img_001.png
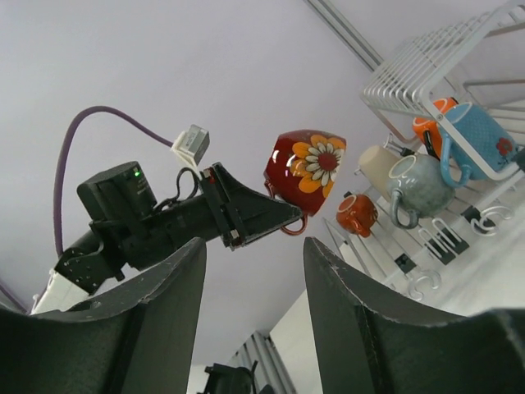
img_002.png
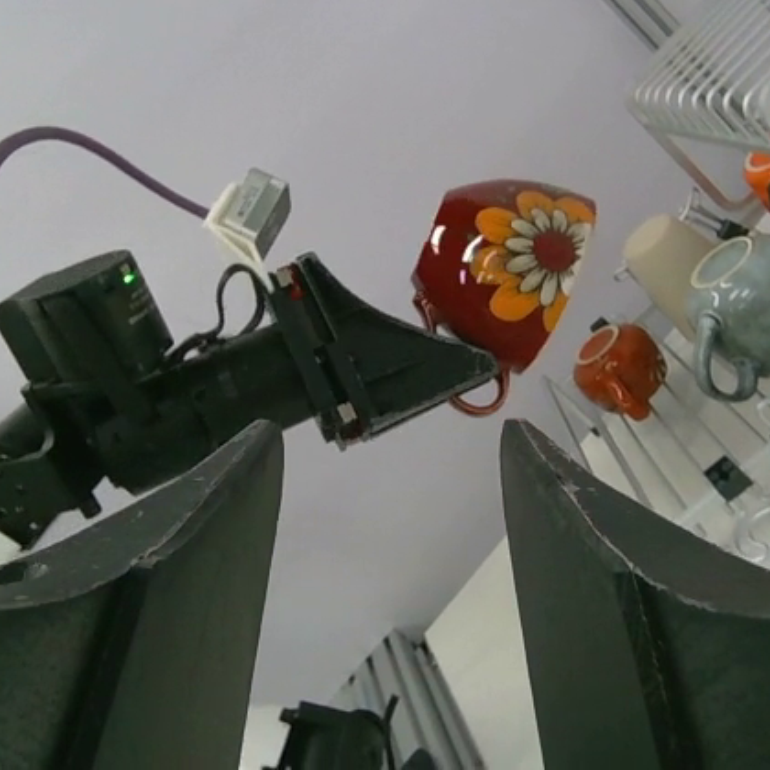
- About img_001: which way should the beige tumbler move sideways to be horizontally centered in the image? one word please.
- left
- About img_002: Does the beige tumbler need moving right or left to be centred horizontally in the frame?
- left
